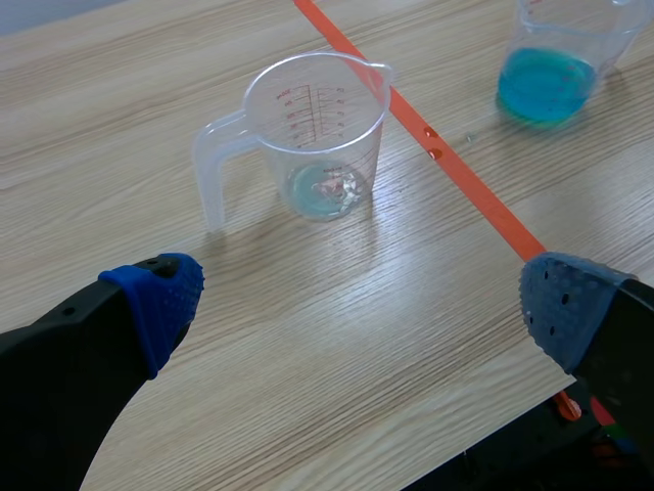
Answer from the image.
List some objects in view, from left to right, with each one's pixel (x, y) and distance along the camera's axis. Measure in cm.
clear plastic measuring cup: [316, 119], 31.0 cm
orange tape strip: [506, 223], 29.9 cm
clear plastic measuring cup: [559, 51], 29.2 cm

